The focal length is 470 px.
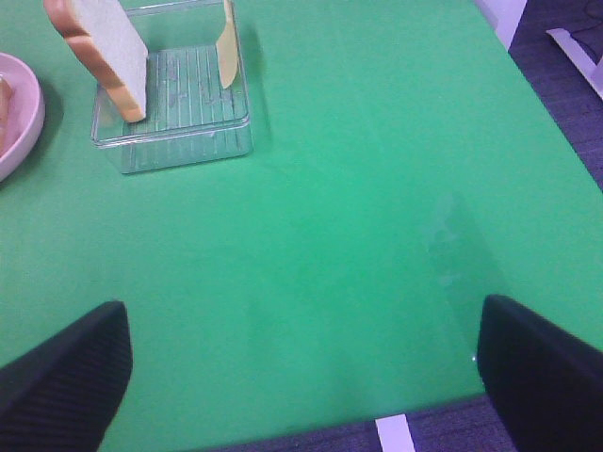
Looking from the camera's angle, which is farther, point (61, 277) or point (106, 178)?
point (106, 178)

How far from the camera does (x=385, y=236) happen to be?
0.38 meters

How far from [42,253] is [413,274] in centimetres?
29.3

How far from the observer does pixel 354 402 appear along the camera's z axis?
0.30 meters

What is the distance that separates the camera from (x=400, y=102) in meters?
0.46

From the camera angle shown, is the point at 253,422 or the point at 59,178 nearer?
the point at 253,422

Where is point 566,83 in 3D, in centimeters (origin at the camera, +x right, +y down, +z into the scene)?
(87.4, -41.7, 157.0)

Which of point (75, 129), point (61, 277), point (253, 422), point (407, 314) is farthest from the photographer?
point (75, 129)

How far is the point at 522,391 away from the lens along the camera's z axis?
0.10m

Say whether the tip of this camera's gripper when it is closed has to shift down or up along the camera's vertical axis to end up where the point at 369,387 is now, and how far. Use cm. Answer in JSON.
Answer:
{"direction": "down", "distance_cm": 8.5}

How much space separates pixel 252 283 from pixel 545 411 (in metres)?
0.28

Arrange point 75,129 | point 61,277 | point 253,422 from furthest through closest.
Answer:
point 75,129 → point 61,277 → point 253,422

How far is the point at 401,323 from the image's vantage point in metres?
0.33

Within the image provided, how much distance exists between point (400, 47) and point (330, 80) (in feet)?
0.30

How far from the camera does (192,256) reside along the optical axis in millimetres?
373

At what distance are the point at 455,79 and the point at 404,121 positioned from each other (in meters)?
0.08

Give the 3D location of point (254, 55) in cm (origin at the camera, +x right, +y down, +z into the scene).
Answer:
(-5.1, -16.8, 51.4)

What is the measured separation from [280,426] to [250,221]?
158mm

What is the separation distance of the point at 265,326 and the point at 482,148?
24.8 centimetres

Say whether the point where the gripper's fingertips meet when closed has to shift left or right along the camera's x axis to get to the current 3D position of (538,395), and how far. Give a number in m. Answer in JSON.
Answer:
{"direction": "right", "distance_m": 0.048}

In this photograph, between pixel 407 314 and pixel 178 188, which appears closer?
pixel 407 314

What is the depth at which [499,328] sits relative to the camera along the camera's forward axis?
4.33 inches

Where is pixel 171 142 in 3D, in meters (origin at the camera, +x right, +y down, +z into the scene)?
(-0.112, -0.058, 0.406)

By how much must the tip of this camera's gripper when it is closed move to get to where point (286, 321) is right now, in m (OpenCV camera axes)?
(-0.011, 0.049, 0.218)

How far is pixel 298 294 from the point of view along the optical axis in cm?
35.0

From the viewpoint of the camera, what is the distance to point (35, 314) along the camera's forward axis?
35.2 centimetres

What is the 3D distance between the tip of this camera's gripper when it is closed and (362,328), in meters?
0.22
